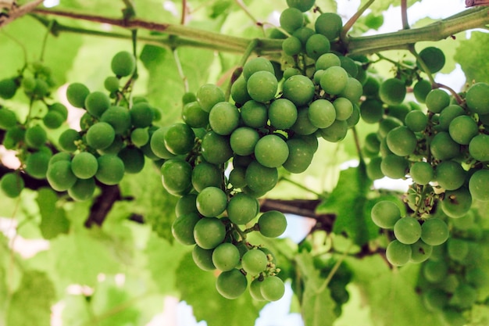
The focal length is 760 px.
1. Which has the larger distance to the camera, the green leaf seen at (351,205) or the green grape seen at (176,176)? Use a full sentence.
When the green leaf seen at (351,205) and the green grape seen at (176,176) are compared by camera distance, the farther is the green leaf.
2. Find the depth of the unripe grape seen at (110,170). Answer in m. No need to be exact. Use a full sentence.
The camera sees the unripe grape seen at (110,170) at a depth of 0.35m.
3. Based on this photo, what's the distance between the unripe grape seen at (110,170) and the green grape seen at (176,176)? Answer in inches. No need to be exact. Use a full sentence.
The green grape seen at (176,176) lies at a distance from the unripe grape seen at (110,170) of about 2in.
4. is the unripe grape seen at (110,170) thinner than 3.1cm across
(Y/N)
Y
